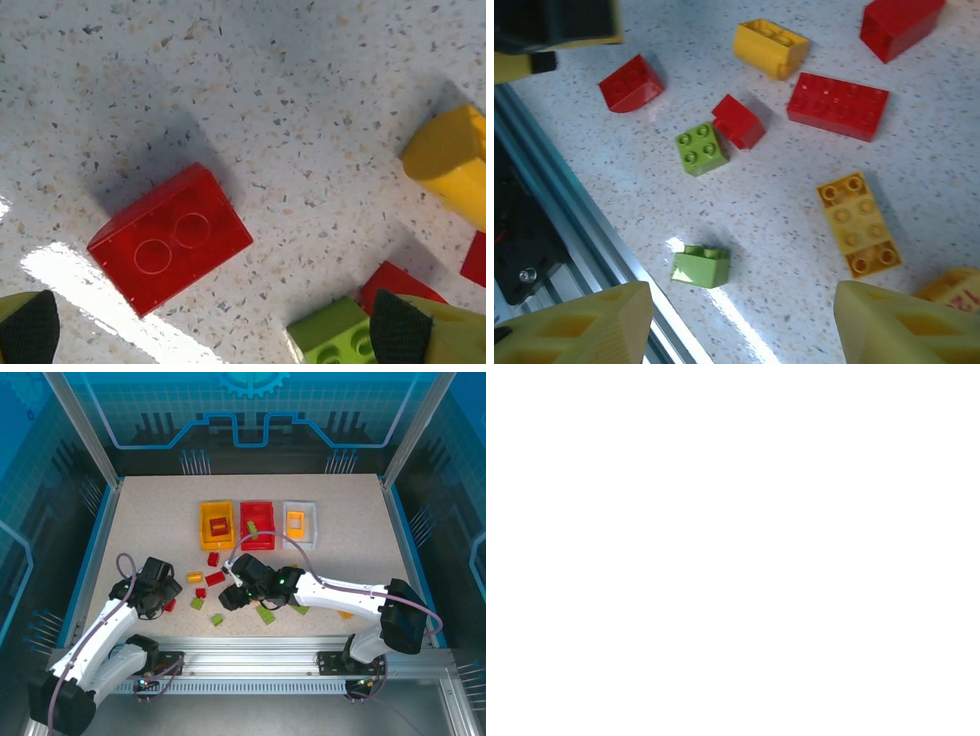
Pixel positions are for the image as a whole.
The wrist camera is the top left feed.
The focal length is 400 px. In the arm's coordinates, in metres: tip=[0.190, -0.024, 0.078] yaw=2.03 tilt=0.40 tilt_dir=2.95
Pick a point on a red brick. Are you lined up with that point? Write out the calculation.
Red brick: at (170, 237)
Going straight down, the gripper lands at: (182, 246)
Gap right in the picture ≈ -0.004 m
Gap up in the picture ≈ 0.004 m
Picture right, in the arm's axes = (cos(yaw), sin(yaw)) = (cos(2.03), sin(2.03)) = (-0.443, 0.896)
Picture up, in the arm's axes = (-sin(yaw), cos(yaw)) = (-0.896, -0.443)
Move = gap right × picture right + gap up × picture up = -0.004 × (-0.443, 0.896) + 0.004 × (-0.896, -0.443) = (-0.002, -0.005) m
Target = tip + move = (0.190, -0.024) + (-0.002, -0.005) = (0.188, -0.029) m
Length of the move = √((-0.002)² + (-0.005)²) = 0.005 m
Lined up (within 0.02 m)? 0.005 < 0.02, so yes
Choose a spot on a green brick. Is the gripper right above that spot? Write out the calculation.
Green brick: at (338, 351)
Going straight down, the gripper lands at: (182, 246)
Gap right in the picture ≈ 0.063 m
Gap up in the picture ≈ -0.050 m
Picture right, in the arm's axes = (cos(yaw), sin(yaw)) = (cos(2.03), sin(2.03)) = (-0.443, 0.896)
Picture up, in the arm's axes = (-sin(yaw), cos(yaw)) = (-0.896, -0.443)
Move = gap right × picture right + gap up × picture up = 0.063 × (-0.443, 0.896) + (-0.050) × (-0.896, -0.443) = (0.017, 0.079) m
Target = tip + move = (0.190, -0.024) + (0.017, 0.079) = (0.207, 0.055) m
Length of the move = √(0.017² + 0.079²) = 0.081 m
Lined up (within 0.02 m)? 0.081 ≥ 0.02, so no
